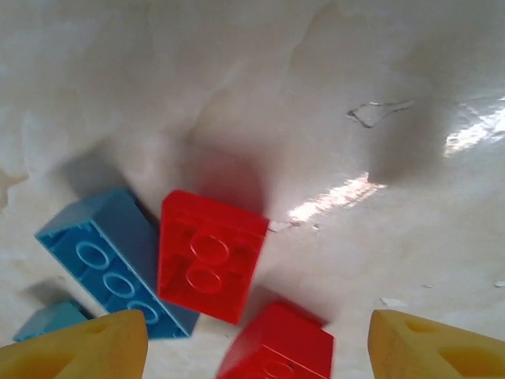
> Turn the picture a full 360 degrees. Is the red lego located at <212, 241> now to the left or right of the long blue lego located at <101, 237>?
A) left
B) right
B
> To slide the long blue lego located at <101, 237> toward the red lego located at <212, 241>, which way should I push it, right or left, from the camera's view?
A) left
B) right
B
